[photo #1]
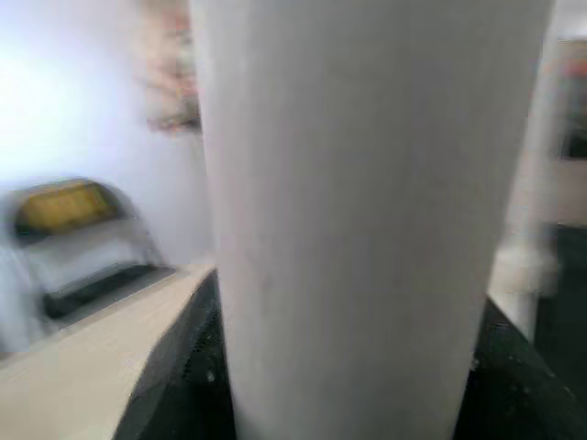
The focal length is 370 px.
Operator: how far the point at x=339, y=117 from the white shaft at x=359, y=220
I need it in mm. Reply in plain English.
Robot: The vector from the point at x=339, y=117 to the white shaft at x=359, y=220 has a length of 13 mm.
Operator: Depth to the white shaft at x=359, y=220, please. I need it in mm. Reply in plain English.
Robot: In camera coordinates, the white shaft at x=359, y=220 has a depth of 49 mm.
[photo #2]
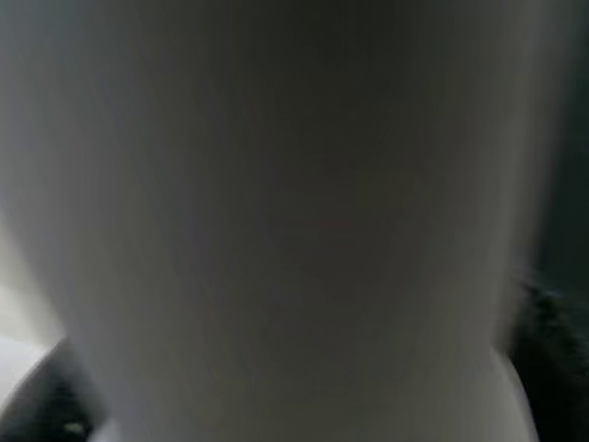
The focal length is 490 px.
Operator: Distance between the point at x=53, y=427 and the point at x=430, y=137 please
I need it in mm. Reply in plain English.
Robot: The Euclidean distance from the point at x=53, y=427 to the point at x=430, y=137 measures 58 mm.
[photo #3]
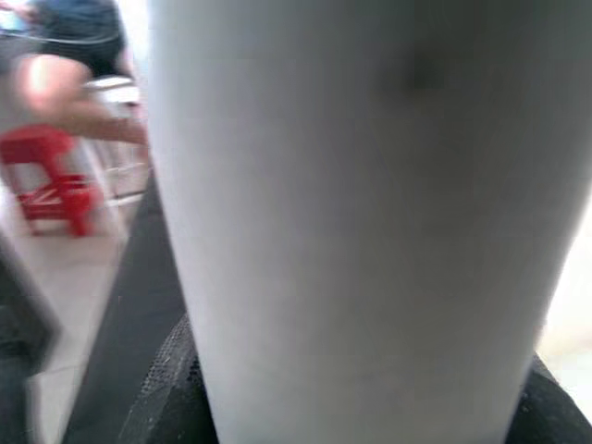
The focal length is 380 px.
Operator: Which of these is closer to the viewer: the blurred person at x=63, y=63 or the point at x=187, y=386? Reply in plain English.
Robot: Looking at the blurred person at x=63, y=63 and the point at x=187, y=386, what sits nearer the lens is the point at x=187, y=386.
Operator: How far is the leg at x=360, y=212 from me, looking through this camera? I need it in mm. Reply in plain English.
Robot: Seen from the camera, the leg at x=360, y=212 lies at a depth of 48 mm.
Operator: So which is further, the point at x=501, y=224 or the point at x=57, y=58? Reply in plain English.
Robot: Between the point at x=57, y=58 and the point at x=501, y=224, the one that lies farther from the camera is the point at x=57, y=58.
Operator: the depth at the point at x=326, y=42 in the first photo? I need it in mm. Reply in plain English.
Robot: The distance between the lens and the point at x=326, y=42 in the first photo is 42 mm.
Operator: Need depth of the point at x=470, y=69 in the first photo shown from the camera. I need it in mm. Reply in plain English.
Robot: The z-distance from the camera to the point at x=470, y=69 in the first photo shown is 44 mm.
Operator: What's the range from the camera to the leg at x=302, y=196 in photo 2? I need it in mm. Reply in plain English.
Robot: The depth of the leg at x=302, y=196 in photo 2 is 49 mm.
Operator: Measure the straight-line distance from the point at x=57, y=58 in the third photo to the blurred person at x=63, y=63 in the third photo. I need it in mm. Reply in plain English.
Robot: A string stretched from the point at x=57, y=58 in the third photo to the blurred person at x=63, y=63 in the third photo would measure 22 mm.
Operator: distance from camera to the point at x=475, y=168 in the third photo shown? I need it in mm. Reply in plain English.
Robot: The point at x=475, y=168 in the third photo shown is at a depth of 47 mm.
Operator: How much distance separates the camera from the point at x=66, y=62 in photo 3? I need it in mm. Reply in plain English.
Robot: As far as I can tell, the point at x=66, y=62 in photo 3 is 902 mm from the camera.
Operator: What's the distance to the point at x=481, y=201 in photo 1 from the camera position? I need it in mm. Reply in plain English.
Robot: The distance between the lens and the point at x=481, y=201 in photo 1 is 51 mm.
